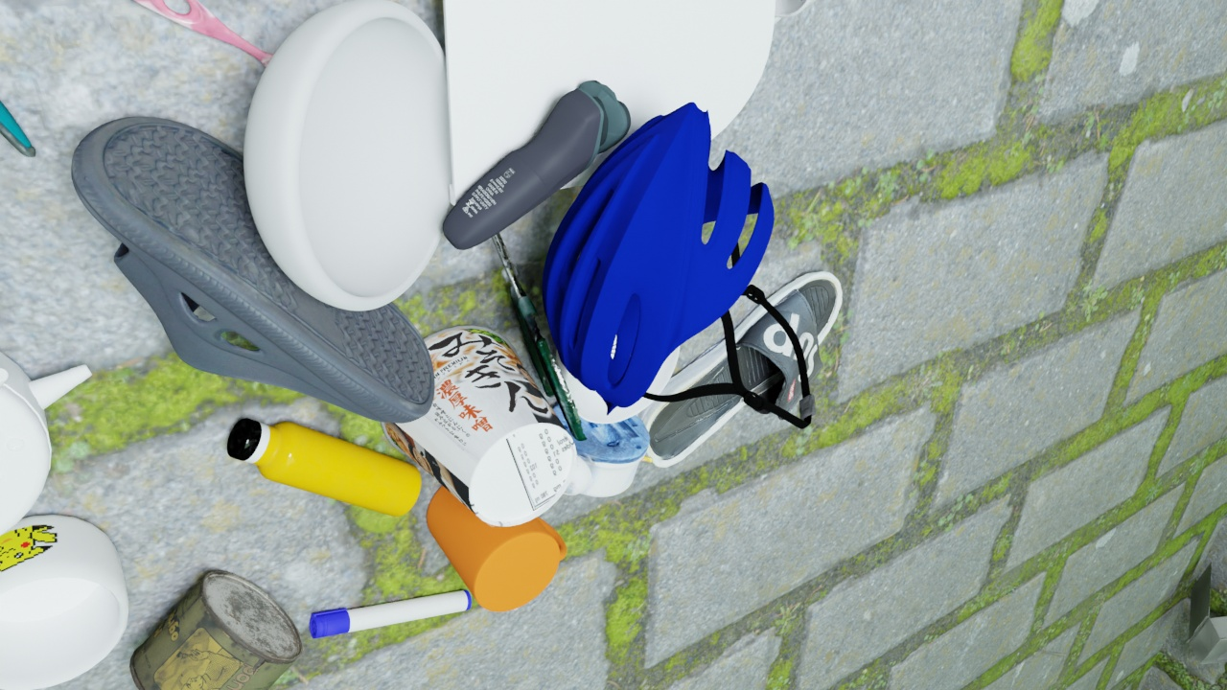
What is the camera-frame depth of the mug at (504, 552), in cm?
74.6
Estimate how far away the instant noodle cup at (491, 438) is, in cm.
66.3
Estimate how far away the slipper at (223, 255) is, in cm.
54.2
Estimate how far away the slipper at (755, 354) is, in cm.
86.3
